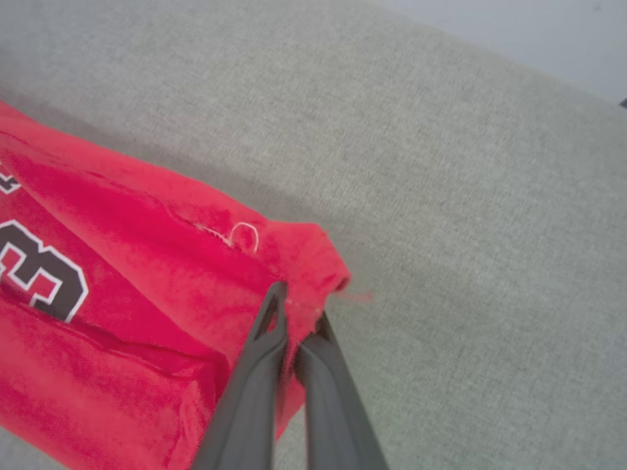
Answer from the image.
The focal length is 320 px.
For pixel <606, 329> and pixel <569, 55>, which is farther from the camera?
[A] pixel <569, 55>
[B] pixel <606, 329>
A
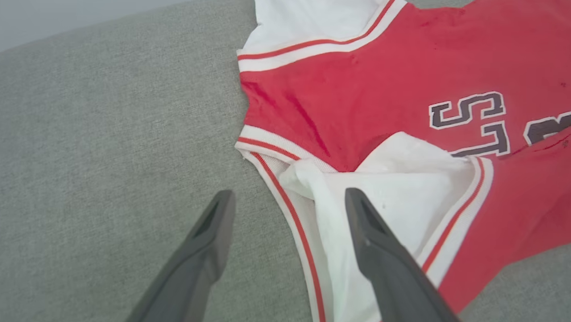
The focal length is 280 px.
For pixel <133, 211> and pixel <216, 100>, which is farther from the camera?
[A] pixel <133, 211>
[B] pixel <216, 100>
B
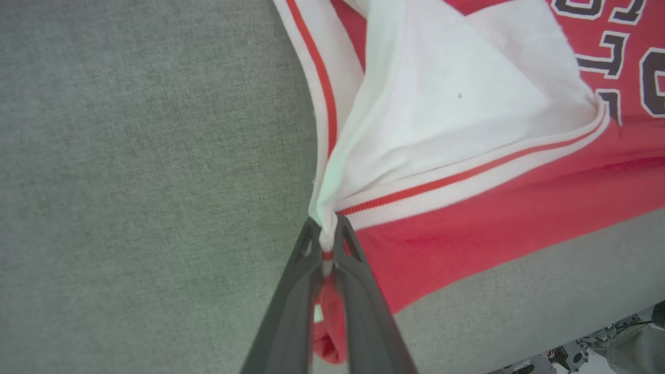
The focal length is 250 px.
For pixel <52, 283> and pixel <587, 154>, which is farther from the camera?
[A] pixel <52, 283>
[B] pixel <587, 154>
B
